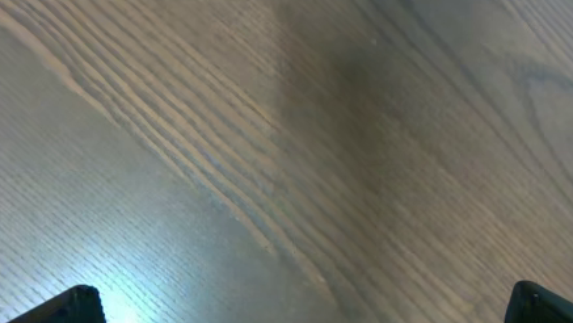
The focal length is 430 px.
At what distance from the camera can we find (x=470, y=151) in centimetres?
35.6

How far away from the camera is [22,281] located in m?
0.302

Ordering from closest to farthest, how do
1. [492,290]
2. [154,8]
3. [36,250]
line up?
1. [36,250]
2. [154,8]
3. [492,290]

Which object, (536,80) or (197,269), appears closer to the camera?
(197,269)

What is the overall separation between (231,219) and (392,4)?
0.726ft

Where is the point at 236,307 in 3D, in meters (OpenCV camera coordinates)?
(-0.037, 0.110, 0.322)

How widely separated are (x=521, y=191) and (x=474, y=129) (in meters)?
0.068

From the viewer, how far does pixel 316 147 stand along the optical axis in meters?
0.337

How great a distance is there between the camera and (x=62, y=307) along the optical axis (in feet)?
0.269

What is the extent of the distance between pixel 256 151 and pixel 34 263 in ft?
0.578

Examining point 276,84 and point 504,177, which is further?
point 504,177

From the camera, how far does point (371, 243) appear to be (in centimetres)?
33.9

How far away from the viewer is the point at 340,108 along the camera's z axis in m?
0.342

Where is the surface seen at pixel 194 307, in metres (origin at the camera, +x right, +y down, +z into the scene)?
(-0.068, 0.108, 0.317)

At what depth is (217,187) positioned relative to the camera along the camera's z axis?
324 millimetres

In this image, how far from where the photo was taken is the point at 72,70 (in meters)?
0.314

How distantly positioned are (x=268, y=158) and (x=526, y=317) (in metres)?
0.255

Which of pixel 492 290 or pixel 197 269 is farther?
pixel 492 290

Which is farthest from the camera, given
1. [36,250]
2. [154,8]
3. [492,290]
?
[492,290]

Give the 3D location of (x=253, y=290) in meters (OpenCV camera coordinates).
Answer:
(-0.025, 0.098, 0.324)

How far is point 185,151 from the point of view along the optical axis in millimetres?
323

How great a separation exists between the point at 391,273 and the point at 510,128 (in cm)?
16.3

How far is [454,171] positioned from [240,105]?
0.185 metres
